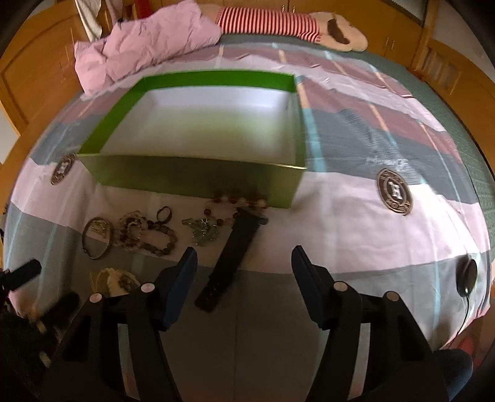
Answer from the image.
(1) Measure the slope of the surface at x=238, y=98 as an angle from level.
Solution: ~79 deg
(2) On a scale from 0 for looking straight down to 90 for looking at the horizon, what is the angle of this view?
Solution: ~29 deg
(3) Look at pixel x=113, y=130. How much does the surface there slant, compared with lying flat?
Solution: ~88 deg
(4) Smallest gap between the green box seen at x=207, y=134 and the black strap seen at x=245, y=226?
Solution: ~1.5 cm
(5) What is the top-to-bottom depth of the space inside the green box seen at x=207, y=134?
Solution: ~7.0 cm
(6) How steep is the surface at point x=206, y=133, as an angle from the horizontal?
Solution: ~0 deg
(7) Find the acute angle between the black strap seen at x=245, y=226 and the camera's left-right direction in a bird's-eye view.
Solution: ~60 deg
